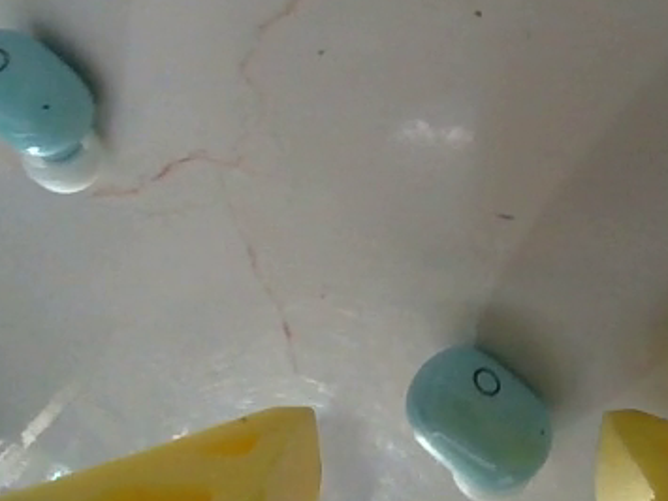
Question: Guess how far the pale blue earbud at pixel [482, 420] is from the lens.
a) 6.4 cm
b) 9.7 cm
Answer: b) 9.7 cm

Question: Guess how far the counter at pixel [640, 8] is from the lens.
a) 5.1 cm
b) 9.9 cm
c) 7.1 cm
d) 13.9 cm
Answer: c) 7.1 cm

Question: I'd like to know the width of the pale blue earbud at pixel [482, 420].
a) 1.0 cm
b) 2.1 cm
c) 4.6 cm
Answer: b) 2.1 cm

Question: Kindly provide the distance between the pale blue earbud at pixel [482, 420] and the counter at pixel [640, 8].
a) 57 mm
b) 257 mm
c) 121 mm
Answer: a) 57 mm

